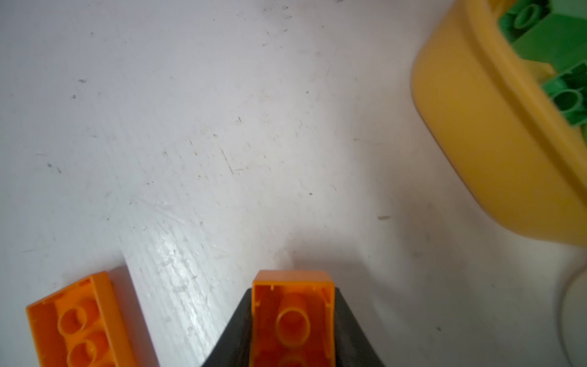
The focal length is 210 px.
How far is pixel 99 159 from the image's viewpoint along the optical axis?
0.419ft

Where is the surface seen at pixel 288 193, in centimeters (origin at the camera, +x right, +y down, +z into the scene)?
(-0.3, 0.8, 13.1)

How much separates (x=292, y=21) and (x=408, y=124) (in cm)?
11.1

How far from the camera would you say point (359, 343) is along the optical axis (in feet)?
0.207

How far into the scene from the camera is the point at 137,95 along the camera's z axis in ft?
0.447

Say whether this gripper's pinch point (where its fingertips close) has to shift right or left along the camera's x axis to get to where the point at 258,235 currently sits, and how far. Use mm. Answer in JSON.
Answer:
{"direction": "left", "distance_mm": 20}

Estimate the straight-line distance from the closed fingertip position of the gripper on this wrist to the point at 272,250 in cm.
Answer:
3.4

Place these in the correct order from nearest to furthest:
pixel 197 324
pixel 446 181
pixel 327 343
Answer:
1. pixel 327 343
2. pixel 197 324
3. pixel 446 181

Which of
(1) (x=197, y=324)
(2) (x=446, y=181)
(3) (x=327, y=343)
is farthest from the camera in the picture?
(2) (x=446, y=181)

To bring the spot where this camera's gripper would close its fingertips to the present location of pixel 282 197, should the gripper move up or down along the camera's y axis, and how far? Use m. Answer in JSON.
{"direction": "up", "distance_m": 0.040}

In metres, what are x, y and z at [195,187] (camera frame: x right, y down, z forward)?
(-0.061, 0.004, 0.128)

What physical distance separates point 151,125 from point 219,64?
0.059 m

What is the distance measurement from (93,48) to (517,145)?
252mm

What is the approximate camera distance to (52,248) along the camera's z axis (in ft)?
0.385

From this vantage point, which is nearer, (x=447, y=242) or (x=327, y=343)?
(x=327, y=343)

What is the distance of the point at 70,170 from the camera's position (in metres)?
0.125

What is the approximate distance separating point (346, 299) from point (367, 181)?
0.069 m

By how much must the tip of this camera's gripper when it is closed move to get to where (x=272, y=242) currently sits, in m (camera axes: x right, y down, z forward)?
(-0.011, -0.015, 0.031)

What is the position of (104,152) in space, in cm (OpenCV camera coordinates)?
(-11.8, -1.6, 12.9)

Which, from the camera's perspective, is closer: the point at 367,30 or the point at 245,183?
the point at 245,183

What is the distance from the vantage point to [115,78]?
13.7cm

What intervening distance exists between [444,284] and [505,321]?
0.137 ft

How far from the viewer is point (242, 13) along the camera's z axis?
0.152 m

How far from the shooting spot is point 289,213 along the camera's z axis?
0.423 feet

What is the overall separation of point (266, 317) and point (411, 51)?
18.9cm

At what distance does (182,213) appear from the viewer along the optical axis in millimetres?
125

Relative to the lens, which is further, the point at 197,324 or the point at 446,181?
the point at 446,181
